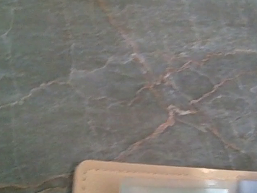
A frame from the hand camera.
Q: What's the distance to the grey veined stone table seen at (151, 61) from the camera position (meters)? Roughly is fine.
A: About 0.13 meters from the camera.
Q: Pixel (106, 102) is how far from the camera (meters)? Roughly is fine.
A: It's 0.12 meters away.
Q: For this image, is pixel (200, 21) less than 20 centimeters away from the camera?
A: yes
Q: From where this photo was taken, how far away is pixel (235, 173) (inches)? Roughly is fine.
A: 5 inches.
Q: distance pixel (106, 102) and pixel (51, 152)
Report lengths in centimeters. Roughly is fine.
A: Straight line: 3 centimeters.
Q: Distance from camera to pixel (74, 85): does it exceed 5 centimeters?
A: yes
